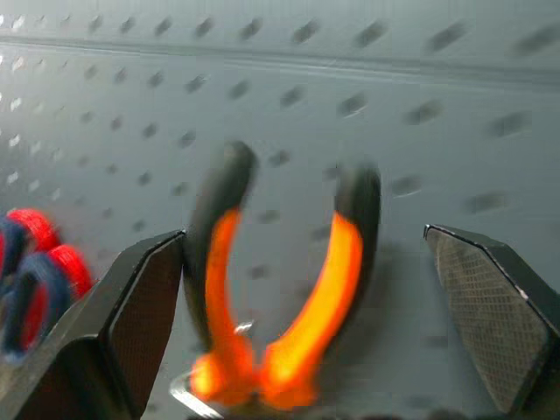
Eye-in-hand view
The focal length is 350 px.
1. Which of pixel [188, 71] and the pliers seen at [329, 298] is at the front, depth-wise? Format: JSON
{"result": "pliers seen at [329, 298]"}
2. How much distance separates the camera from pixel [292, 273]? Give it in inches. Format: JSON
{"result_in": 4.9}
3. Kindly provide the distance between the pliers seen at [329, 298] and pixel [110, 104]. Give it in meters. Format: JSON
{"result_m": 0.141}
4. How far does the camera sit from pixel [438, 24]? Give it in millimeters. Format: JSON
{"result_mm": 102}
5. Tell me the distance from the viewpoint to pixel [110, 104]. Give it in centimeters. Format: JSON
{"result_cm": 16.6}
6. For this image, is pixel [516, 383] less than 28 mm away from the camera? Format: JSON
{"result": false}
